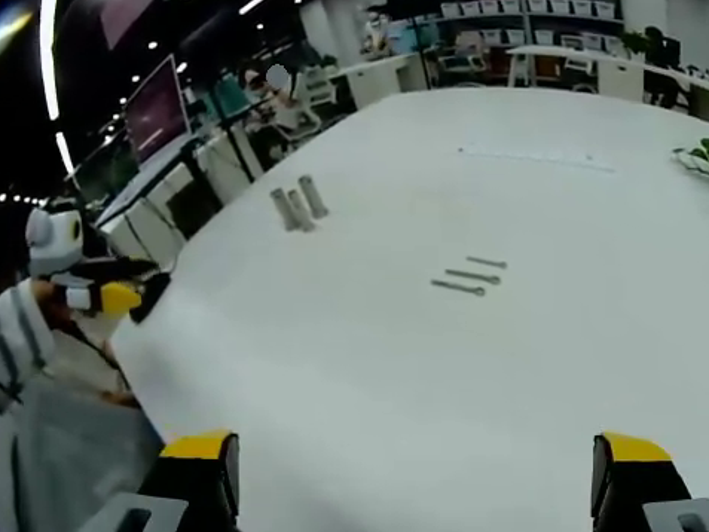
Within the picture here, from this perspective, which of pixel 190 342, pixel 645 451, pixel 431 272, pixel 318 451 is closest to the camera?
pixel 645 451

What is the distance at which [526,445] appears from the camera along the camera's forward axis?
15.4cm

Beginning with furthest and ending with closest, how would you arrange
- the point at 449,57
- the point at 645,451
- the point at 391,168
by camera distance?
1. the point at 449,57
2. the point at 391,168
3. the point at 645,451

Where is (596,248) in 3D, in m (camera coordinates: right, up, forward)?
(0.239, 0.024, 0.248)

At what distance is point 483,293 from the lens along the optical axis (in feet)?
0.850

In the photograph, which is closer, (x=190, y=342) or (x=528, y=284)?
(x=528, y=284)

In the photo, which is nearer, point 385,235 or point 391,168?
point 385,235

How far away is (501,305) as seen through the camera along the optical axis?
0.798 feet

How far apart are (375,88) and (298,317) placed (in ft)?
11.333

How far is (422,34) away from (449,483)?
13.860 ft

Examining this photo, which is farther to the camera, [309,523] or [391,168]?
[391,168]

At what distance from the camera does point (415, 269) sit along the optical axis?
31.2 centimetres

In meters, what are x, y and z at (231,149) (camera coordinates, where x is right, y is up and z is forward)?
(-0.873, 0.814, 1.974)

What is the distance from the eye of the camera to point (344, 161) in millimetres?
625

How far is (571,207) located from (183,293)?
566 mm

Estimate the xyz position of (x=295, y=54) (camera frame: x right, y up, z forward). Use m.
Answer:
(-1.227, 3.836, 4.724)

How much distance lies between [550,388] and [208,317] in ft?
1.278

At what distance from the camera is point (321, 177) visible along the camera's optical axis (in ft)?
1.942

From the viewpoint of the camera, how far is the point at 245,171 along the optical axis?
1998 mm

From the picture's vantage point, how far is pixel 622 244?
239 millimetres

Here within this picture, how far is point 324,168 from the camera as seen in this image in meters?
0.627

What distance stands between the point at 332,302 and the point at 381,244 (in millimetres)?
93

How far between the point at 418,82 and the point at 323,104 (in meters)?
1.186
